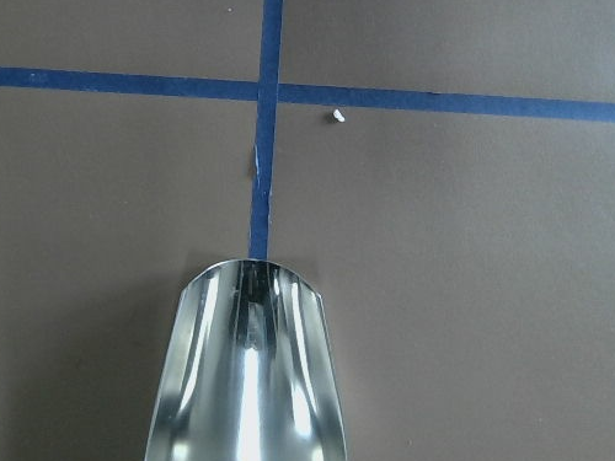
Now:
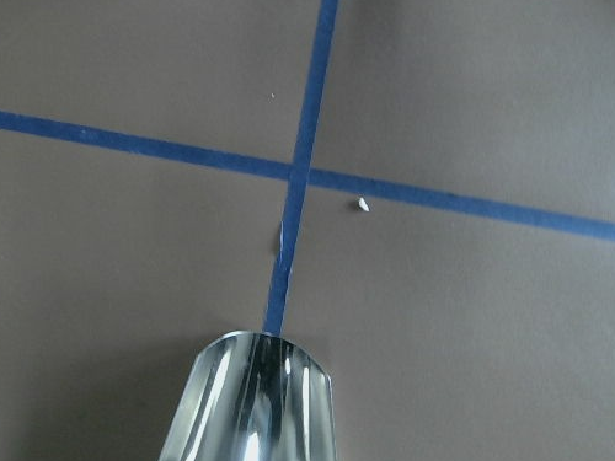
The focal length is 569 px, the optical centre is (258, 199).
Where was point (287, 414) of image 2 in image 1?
[281, 334]
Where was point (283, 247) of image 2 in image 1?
[260, 170]
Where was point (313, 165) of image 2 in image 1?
[281, 80]
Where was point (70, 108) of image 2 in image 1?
[15, 50]
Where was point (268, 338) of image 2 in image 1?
[254, 264]
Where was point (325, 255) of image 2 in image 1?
[304, 173]
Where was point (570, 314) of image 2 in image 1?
[562, 203]
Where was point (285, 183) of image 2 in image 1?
[254, 103]
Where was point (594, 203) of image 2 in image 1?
[582, 84]
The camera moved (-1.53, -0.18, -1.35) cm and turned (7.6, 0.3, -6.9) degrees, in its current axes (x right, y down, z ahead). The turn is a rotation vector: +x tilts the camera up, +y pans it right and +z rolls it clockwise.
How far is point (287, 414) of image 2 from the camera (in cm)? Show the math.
Same point in image 1: (281, 334)
Lens distortion: small
With the camera's turn undone = (281, 334) rotated by (-7.6, -0.3, 6.9) degrees = (257, 418)
Shift in x = 257 - 287 = -30 px
Pixels from centre = 257 - 258 = -1 px
Depth = (focal length × move right - pixels from centre × move ahead) / shift = (569 × (-1.53) - (-1) × (-1.35)) / (-30) = (-870.57 - 1.35) / (-30) = -871.92 / (-30) = 29.1 cm
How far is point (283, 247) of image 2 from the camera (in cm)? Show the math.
Same point in image 1: (260, 170)
Lens distortion: small
With the camera's turn undone = (260, 170) rotated by (-7.6, -0.3, 6.9) degrees = (256, 246)
Shift in x = 256 - 283 = -27 px
Pixels from centre = 256 - 258 = -2 px
Depth = (focal length × move right - pixels from centre × move ahead) / shift = (569 × (-1.53) - (-2) × (-1.35)) / (-27) = (-870.57 - 2.7) / (-27) = -873.27 / (-27) = 32.3 cm
